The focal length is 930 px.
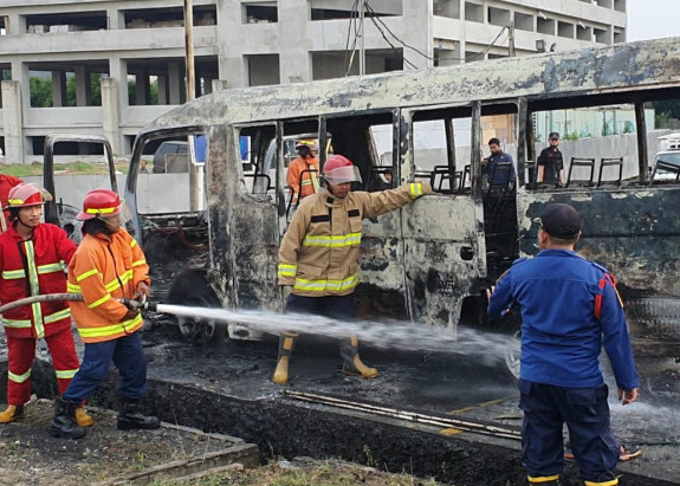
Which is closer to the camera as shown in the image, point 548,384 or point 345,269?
point 548,384

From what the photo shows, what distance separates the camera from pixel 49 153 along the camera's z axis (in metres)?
9.76

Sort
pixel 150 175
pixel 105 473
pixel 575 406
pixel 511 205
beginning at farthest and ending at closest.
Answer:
pixel 150 175 > pixel 511 205 > pixel 105 473 > pixel 575 406

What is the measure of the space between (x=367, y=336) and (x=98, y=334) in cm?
256

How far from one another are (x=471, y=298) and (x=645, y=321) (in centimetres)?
160

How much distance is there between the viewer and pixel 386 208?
7552 mm

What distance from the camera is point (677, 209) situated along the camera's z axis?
618 cm

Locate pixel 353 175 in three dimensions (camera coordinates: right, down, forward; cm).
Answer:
(10, -54, 748)

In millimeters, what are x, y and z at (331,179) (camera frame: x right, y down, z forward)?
(-66, -509, 7435)

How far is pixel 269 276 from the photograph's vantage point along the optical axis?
8.58 metres

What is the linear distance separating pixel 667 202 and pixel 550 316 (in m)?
2.37

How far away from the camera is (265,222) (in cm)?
857

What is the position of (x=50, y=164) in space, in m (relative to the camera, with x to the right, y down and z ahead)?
(-3.13, -0.84, 10.13)

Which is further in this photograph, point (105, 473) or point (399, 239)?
point (399, 239)

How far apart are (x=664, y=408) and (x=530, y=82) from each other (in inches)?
100

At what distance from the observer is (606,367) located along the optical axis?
23.1 feet

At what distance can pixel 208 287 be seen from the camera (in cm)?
933

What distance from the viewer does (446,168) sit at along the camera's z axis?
8560mm

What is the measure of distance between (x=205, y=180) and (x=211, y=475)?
3928mm

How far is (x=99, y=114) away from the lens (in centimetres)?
4227

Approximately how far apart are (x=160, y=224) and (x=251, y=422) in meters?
3.58

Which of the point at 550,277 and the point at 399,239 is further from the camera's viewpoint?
the point at 399,239

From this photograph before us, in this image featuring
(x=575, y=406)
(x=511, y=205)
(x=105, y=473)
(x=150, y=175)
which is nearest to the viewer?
(x=575, y=406)
